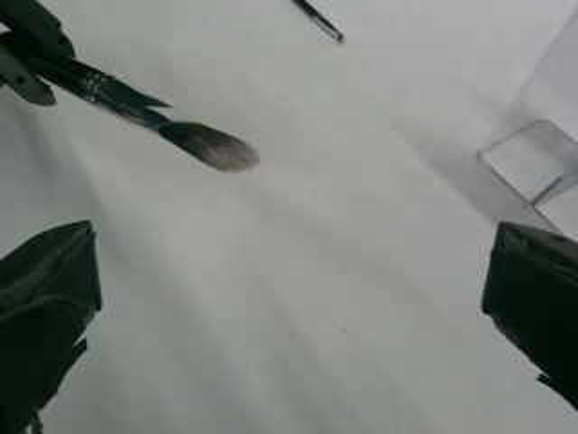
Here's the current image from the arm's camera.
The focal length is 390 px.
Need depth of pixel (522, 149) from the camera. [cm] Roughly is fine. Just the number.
24

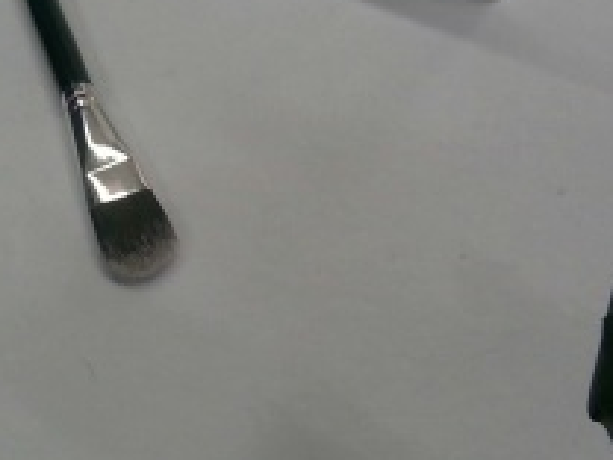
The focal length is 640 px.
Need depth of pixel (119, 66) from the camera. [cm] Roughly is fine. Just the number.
22

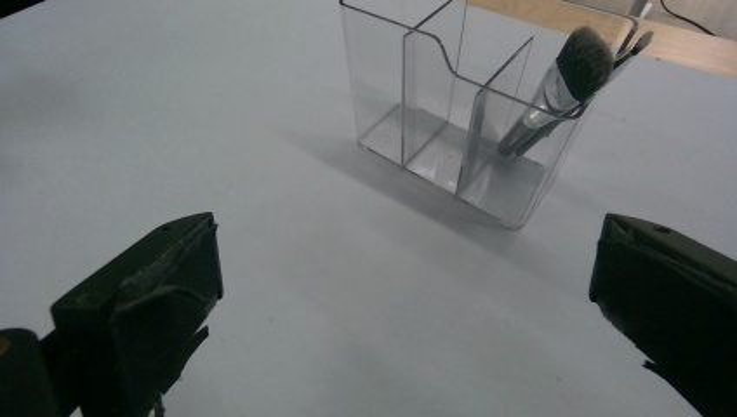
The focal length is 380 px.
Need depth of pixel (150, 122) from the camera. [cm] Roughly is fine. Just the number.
30

